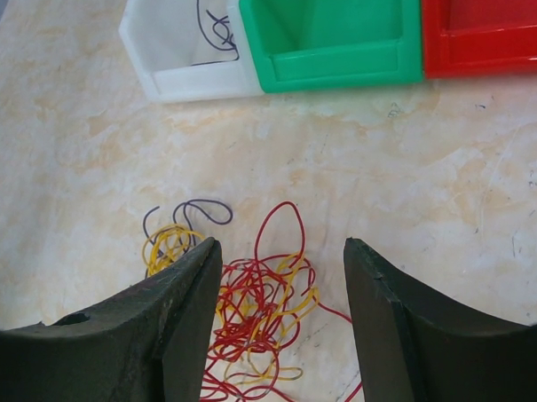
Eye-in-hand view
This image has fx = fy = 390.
If the camera pans steadily, which direction, left or right, makes the white bin at pixel (187, 71) drop out of view soonest? Answer: right
Would a gripper entering from the left border of the photo reach the red bin at pixel (517, 31) sooner than one entering from the right border? Answer: no
